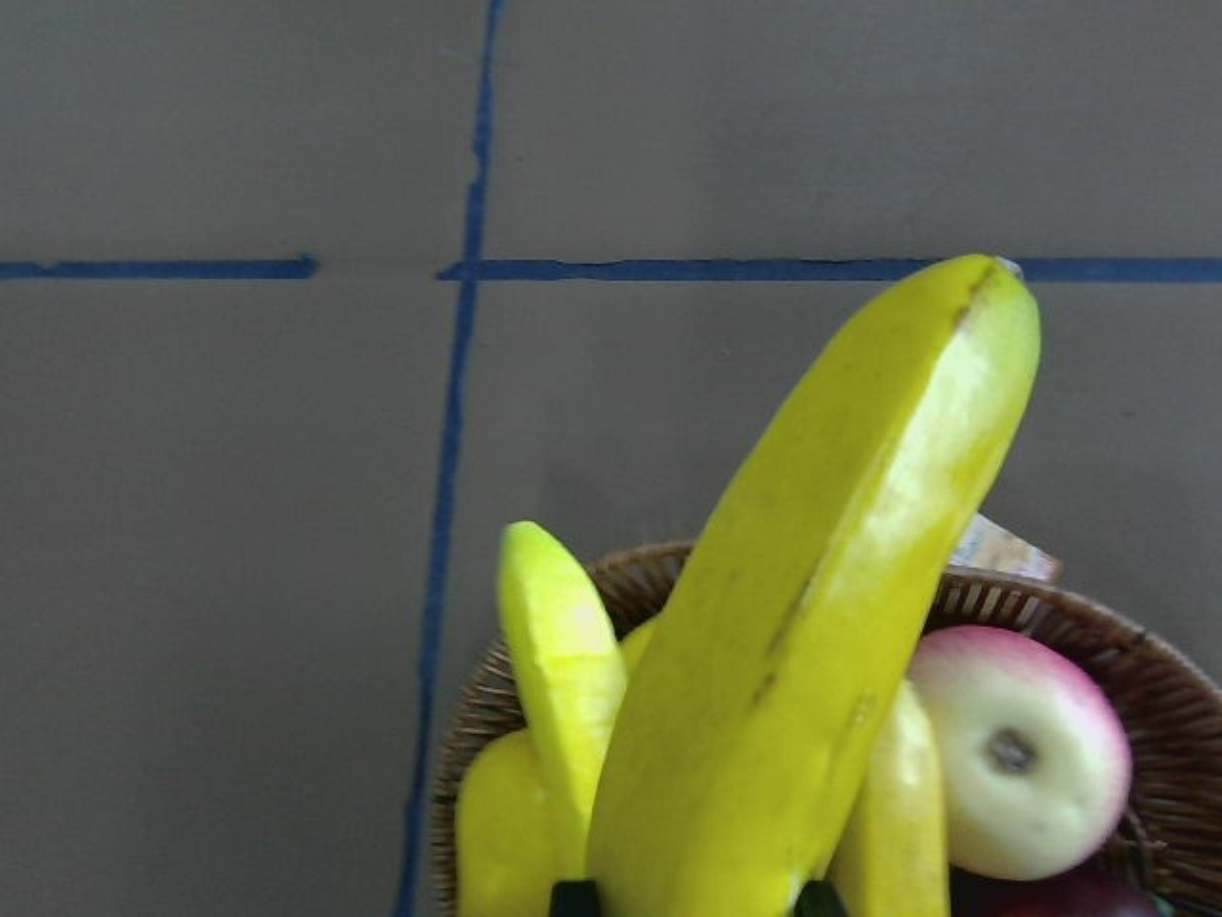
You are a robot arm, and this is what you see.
Which direction should the pink-and-white apple at (1033, 744) be nudged, right or left, to bring it sideways toward the banana at (760, 688) in the picture? Return JSON.
=> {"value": "left"}
Where should a robot be, right or left of the pink-and-white apple at (1033, 744), to pull it away from the side edge of the picture it's nearest? Return JSON.
=> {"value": "left"}
In a camera coordinate system whose z axis points into the scene, would the banana at (760, 688) sit at a higher z than the pink-and-white apple at (1033, 744)? Return JSON.
=> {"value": "no"}
